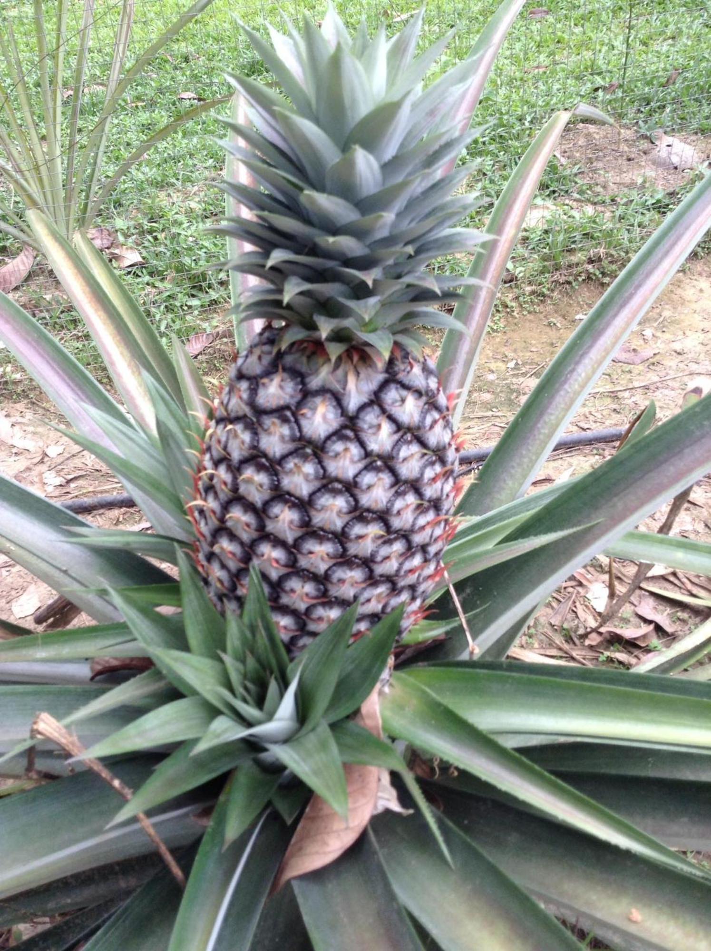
Tell me how far into the scene the pineapple seen at (339, 334) sits, measured from the camera.
(a) 55.8 centimeters
(b) 108.1 centimeters
(c) 28.7 centimeters
(d) 14.8 centimeters
(a)
Say which is more distant from the camera: the long green leaf seen at (494, 264) or the pineapple crown seen at (349, 187).
(a) the long green leaf
(b) the pineapple crown
(a)
Give me the depth of the dried brown leaf seen at (327, 821).
(a) 55.3 centimeters
(b) 110.8 centimeters
(c) 13.8 centimeters
(d) 27.6 centimeters
(a)
Depth reading at the surface at (577, 717)?
(a) 54.0 centimeters
(b) 79.4 centimeters
(a)
Please tell me the depth of the surface at (347, 326) as seen from the camera.
(a) 54.3 centimeters
(b) 26.6 centimeters
(c) 110.9 centimeters
(d) 13.0 centimeters
(a)
From the camera, how far is the surface at (633, 476)?
(a) 510.1 centimeters
(b) 249.4 centimeters
(c) 59.6 centimeters
(d) 121.9 centimeters
(c)
